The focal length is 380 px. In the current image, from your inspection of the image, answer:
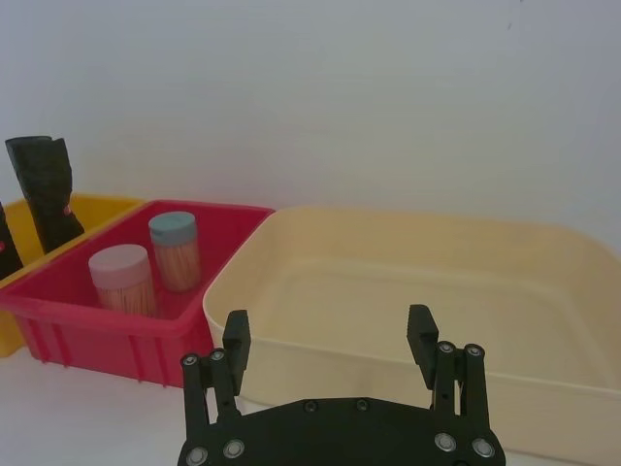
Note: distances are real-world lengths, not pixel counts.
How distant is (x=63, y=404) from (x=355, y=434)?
1.008ft

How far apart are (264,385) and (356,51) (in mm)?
356

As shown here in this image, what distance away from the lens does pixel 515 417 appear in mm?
233

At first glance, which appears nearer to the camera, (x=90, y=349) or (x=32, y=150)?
(x=90, y=349)

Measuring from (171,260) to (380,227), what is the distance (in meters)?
0.241

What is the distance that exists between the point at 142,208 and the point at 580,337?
49.6 centimetres

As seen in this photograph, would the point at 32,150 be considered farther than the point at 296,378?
Yes

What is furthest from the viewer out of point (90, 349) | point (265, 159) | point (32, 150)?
point (265, 159)

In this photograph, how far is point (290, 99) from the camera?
1.537 ft

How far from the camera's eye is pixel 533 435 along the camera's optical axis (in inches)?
9.32

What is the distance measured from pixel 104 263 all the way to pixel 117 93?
0.315 meters

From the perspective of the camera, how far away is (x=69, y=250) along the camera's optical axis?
0.376 m

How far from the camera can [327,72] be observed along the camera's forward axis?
0.441 m

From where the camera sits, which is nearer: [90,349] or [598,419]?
[598,419]

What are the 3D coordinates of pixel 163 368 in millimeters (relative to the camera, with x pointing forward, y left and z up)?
(309, 121, -110)

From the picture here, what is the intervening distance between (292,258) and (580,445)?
1.084 ft

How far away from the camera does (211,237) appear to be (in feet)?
1.651

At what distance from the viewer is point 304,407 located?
0.113 m

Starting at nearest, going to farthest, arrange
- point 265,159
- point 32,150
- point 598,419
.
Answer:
1. point 598,419
2. point 32,150
3. point 265,159

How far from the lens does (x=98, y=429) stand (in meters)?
0.285

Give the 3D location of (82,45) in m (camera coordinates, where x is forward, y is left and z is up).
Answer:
(0.507, 0.308, 0.253)

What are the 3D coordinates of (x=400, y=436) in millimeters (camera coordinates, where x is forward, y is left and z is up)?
(103, -24, -55)

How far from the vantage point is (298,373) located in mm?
242
